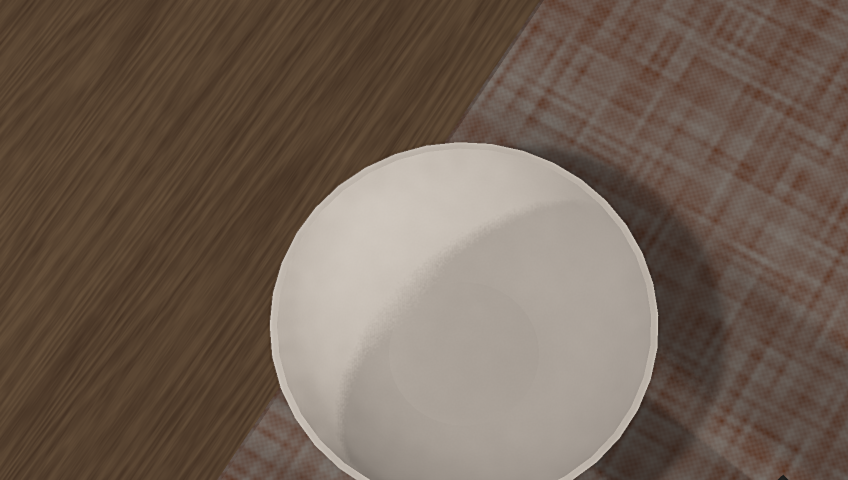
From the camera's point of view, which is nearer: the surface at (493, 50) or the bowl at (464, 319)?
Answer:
the bowl at (464, 319)
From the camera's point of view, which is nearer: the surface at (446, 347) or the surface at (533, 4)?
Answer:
the surface at (446, 347)
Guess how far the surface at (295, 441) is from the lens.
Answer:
813 millimetres
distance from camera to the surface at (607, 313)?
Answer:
808 millimetres
